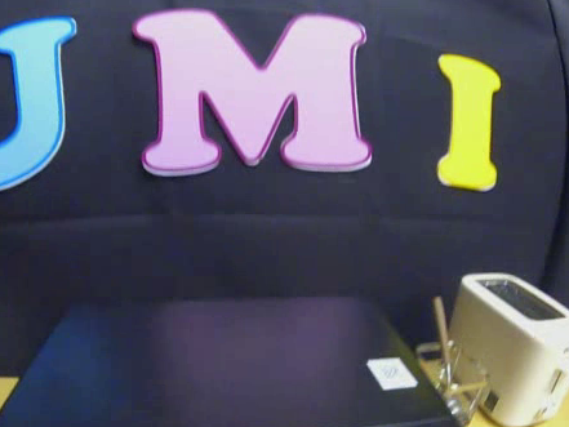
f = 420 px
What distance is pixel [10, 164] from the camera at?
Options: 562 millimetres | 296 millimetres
562 millimetres
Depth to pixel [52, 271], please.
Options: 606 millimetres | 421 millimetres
606 millimetres
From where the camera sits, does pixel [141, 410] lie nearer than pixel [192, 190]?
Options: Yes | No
Yes
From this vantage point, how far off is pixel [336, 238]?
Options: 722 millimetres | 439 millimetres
722 millimetres
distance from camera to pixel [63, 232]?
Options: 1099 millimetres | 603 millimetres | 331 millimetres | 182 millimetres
603 millimetres
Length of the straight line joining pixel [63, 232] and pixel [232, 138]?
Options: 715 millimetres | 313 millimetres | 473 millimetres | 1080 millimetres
313 millimetres
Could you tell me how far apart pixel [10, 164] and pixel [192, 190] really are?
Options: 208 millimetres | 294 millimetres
294 millimetres
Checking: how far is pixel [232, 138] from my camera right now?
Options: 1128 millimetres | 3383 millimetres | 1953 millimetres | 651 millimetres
651 millimetres
